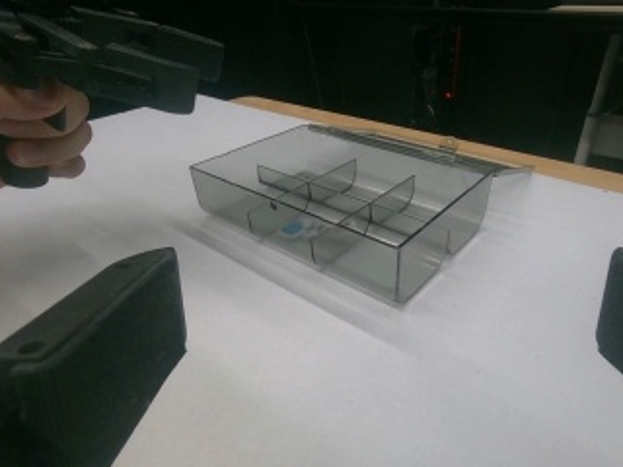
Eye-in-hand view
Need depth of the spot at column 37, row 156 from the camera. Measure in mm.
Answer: 254 millimetres
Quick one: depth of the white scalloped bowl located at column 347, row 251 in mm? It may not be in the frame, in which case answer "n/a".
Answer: n/a
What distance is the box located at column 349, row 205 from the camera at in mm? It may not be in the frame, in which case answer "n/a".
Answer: 338 millimetres
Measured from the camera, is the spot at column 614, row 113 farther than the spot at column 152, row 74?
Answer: yes
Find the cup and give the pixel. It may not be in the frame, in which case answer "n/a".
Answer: n/a
